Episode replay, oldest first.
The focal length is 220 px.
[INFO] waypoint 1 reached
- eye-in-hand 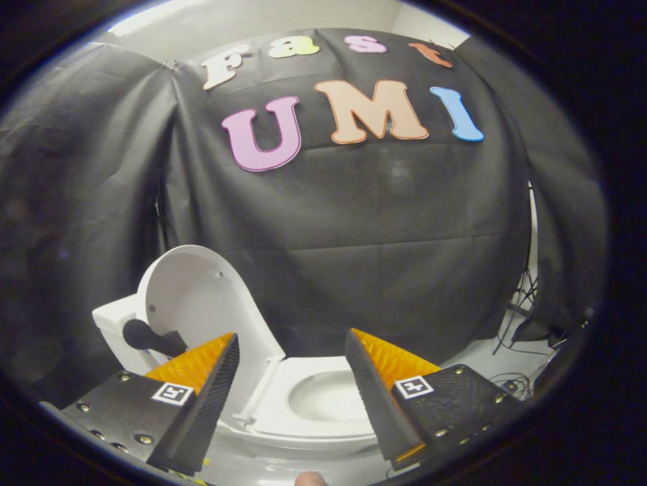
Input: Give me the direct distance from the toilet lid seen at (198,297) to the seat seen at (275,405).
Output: Around 324 millimetres, point to point.
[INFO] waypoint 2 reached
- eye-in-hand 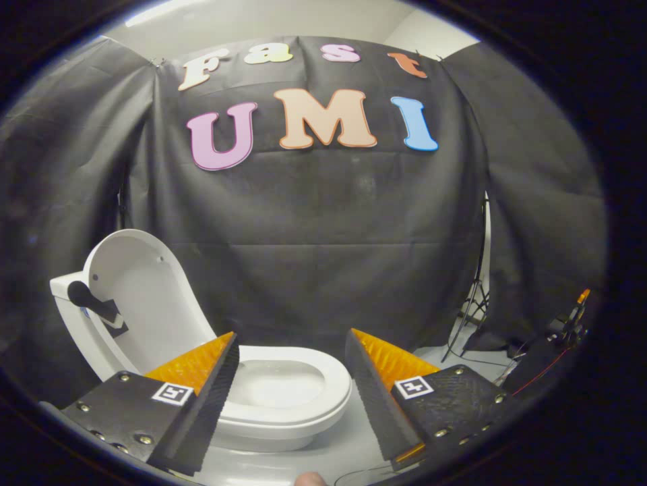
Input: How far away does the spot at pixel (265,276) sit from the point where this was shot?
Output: It's about 800 millimetres away.
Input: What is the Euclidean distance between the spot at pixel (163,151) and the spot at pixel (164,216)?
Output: My estimate is 348 millimetres.
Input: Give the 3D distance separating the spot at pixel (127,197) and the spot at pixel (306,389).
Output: Straight line: 1008 millimetres.
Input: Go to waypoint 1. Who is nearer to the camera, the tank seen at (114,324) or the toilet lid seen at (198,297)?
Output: Closer: the tank
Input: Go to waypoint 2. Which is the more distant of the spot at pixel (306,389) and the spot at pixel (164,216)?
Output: The spot at pixel (164,216) is more distant.
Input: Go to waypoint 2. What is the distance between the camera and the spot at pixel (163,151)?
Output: It's 706 millimetres away.
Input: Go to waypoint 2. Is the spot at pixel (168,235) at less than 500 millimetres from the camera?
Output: no
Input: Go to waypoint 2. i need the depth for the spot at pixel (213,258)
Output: Roughly 790 millimetres.
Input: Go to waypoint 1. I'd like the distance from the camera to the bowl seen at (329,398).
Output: Roughly 427 millimetres from the viewpoint.
